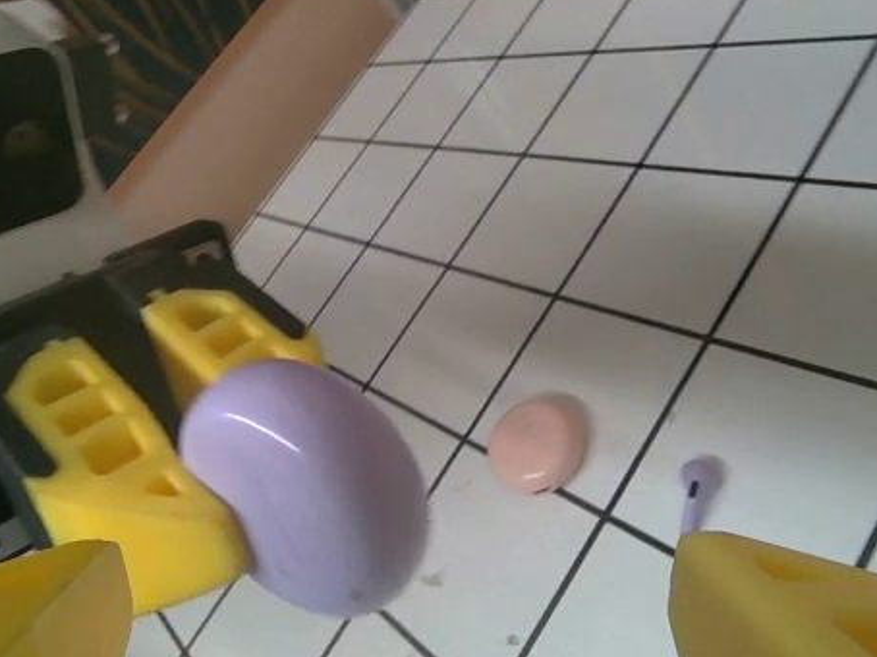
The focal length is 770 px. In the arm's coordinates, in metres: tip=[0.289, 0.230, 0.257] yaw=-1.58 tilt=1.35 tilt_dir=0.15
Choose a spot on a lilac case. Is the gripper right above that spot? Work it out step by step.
Lilac case: pixel (306, 482)
Spot straight below the gripper: below the picture
Offset right in the picture ≈ -0.018 m
Offset up in the picture ≈ 0.023 m
Picture right, in the arm's axes = (cos(yaw), sin(yaw)) = (cos(-1.58), sin(-1.58)) = (-0.009, -1.000)
Picture up, in the arm's axes = (-sin(yaw), cos(yaw)) = (1.000, -0.009)
Move = offset right × picture right + offset up × picture up = -0.018 × (-0.009, -1.000) + 0.023 × (1.000, -0.009) = (0.023, 0.018) m
New position = tip + move = (0.289, 0.230) + (0.023, 0.018) = (0.312, 0.248) m
Distance to move = √(0.023² + 0.018²) = 0.029 m
Lined up (within 0.02 m)? 0.029 ≥ 0.02, so no
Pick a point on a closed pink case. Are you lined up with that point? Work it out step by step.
Closed pink case: pixel (539, 443)
Spot straight below the gripper: below the picture
Offset right in the picture ≈ -0.067 m
Offset up in the picture ≈ 0.183 m
Picture right, in the arm's axes = (cos(yaw), sin(yaw)) = (cos(-1.58), sin(-1.58)) = (-0.009, -1.000)
Picture up, in the arm's axes = (-sin(yaw), cos(yaw)) = (1.000, -0.009)
Move = offset right × picture right + offset up × picture up = -0.067 × (-0.009, -1.000) + 0.183 × (1.000, -0.009) = (0.184, 0.065) m
New position = tip + move = (0.289, 0.230) + (0.184, 0.065) = (0.473, 0.295) m
Distance to move = √(0.184² + 0.065²) = 0.195 m
Lined up (within 0.02 m)? 0.195 ≥ 0.02, so no
